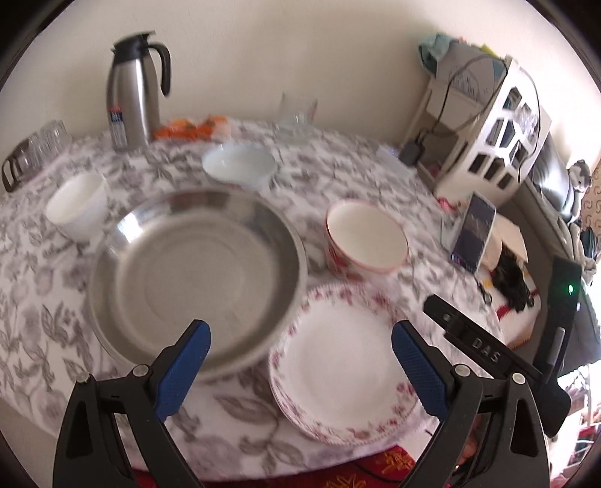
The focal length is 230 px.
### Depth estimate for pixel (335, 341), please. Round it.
24 cm

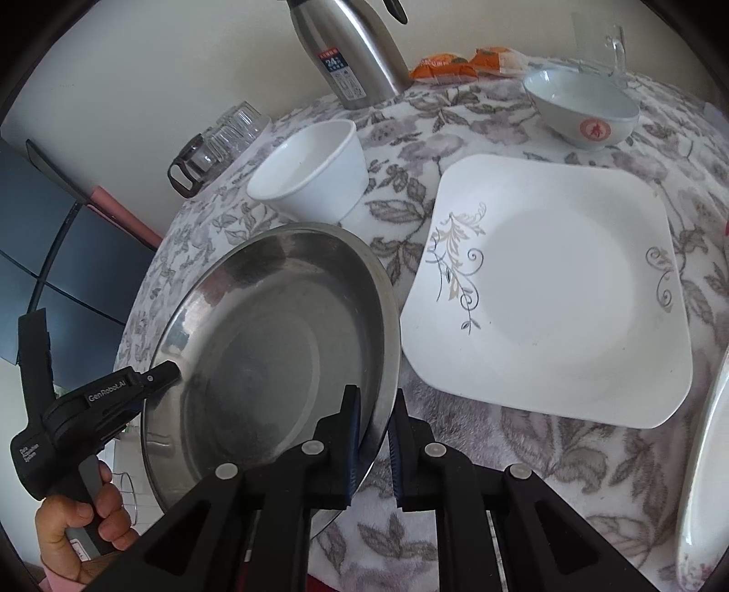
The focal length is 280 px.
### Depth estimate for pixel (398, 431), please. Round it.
9 cm

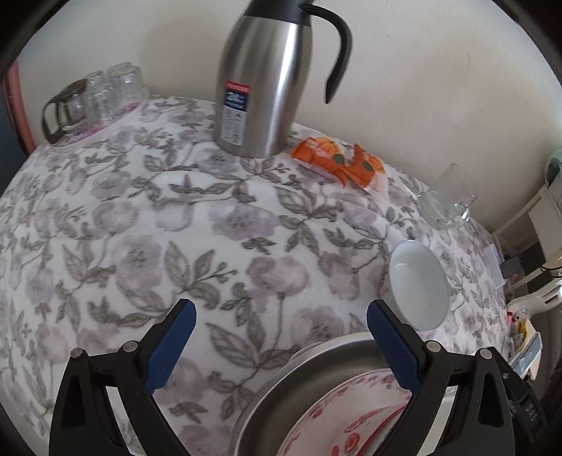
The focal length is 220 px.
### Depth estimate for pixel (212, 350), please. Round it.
18 cm

